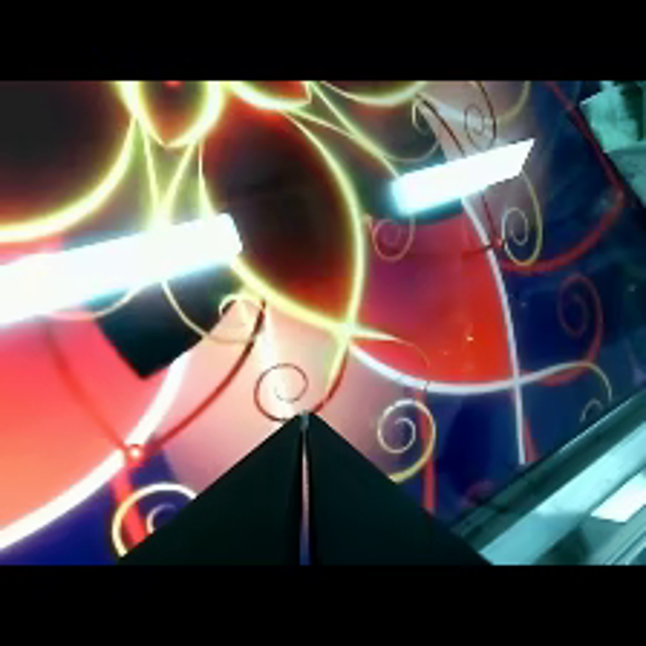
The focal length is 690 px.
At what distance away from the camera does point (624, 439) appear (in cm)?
75.9

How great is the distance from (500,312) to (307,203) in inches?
9.32

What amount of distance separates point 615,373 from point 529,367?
146mm

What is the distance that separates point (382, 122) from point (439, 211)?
3.89 inches

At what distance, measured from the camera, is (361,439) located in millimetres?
567

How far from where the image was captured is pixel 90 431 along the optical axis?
448 millimetres

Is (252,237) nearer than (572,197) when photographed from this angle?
Yes

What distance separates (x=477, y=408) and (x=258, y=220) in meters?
0.274

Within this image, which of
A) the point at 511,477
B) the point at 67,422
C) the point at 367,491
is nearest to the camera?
the point at 367,491

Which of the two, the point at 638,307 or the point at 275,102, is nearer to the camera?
the point at 275,102

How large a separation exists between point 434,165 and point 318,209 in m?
0.151

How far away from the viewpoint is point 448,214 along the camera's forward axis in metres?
0.660

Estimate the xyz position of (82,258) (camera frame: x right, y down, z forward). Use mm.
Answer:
(-145, -50, 459)

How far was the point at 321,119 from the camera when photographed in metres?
0.592

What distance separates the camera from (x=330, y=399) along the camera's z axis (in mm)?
555

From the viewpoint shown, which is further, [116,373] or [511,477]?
[511,477]

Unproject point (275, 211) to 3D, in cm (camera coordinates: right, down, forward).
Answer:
(-2.0, -9.7, 55.2)

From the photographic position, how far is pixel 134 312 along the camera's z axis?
474mm

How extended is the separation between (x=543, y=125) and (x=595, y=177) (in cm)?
9.7

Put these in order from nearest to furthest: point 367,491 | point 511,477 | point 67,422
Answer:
point 367,491, point 67,422, point 511,477

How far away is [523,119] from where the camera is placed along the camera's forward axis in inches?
29.38

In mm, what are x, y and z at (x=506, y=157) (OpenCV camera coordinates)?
(213, -184, 720)

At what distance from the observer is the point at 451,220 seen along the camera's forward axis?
0.661m
